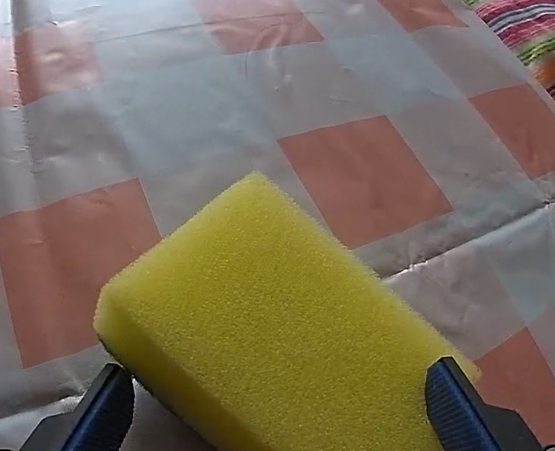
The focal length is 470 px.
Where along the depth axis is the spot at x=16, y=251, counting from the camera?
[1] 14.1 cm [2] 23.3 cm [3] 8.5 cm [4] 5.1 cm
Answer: 1
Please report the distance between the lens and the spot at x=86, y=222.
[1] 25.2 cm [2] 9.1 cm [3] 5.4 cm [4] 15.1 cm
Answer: 4
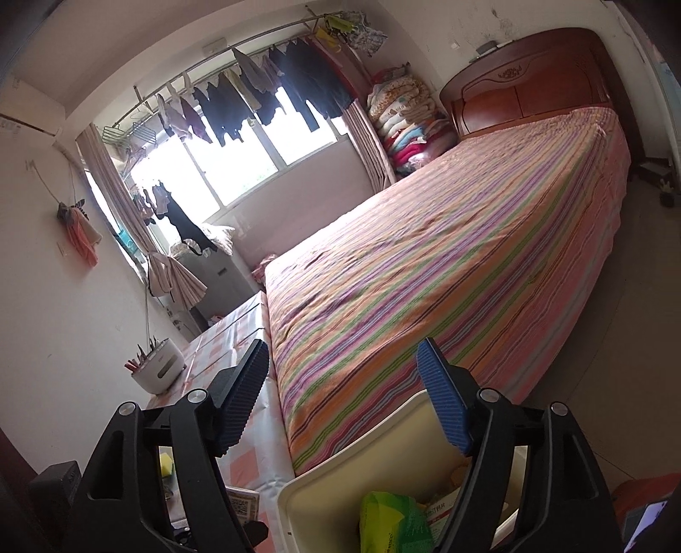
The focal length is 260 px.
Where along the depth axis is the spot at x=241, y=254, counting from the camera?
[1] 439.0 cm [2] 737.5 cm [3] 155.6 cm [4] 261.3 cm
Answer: 4
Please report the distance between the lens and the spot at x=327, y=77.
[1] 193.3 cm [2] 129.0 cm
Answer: 1
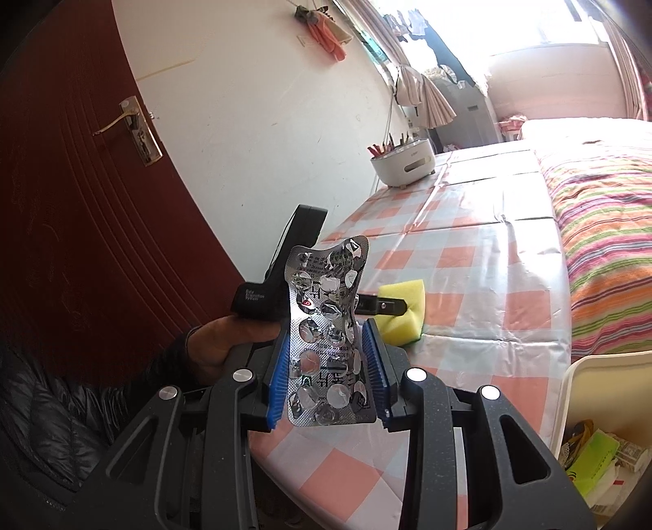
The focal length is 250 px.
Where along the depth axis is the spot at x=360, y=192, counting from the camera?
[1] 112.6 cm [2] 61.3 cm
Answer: 1
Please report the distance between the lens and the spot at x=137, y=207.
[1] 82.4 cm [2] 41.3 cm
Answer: 2
